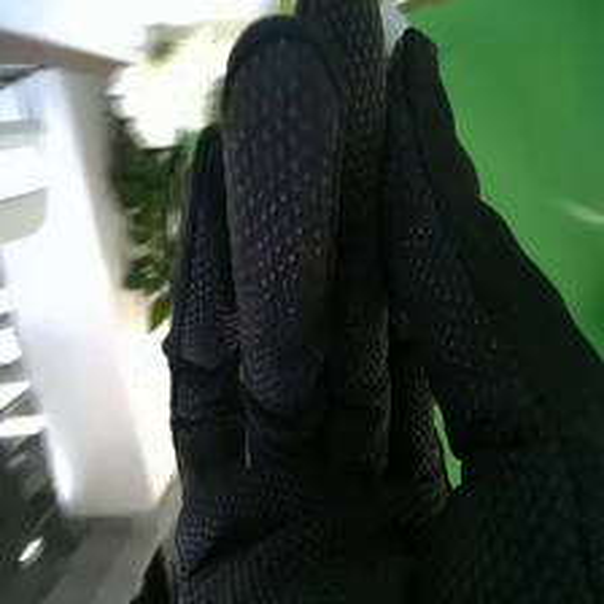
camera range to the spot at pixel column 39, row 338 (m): 2.9
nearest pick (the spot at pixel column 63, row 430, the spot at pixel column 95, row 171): spot at pixel column 95, row 171
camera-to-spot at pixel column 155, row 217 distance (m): 2.8
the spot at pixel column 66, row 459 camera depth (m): 3.1
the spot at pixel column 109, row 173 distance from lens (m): 2.7
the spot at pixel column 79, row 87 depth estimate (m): 2.5
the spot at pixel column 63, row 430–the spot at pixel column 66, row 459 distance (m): 0.2
